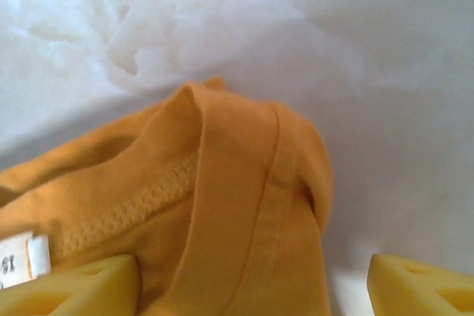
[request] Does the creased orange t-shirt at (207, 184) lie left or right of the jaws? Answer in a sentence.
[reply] To bring the tool in line with the creased orange t-shirt at (207, 184), nudge it left.
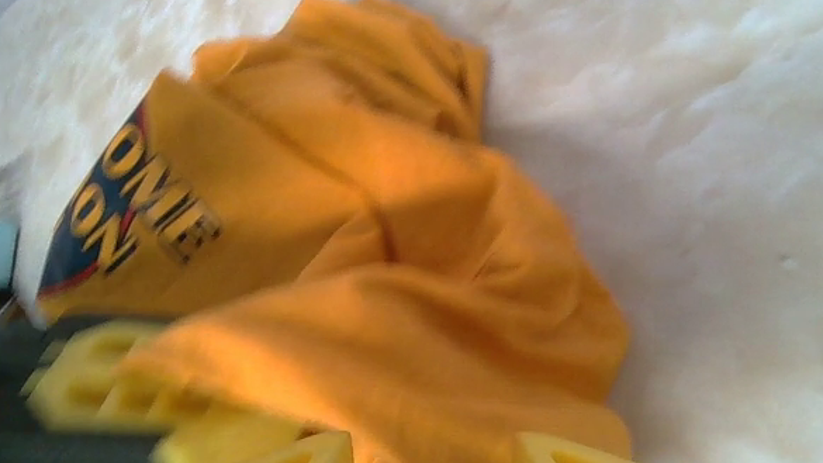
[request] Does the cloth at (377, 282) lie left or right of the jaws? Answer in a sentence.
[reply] To bring the tool in line with the cloth at (377, 282), nudge it left.
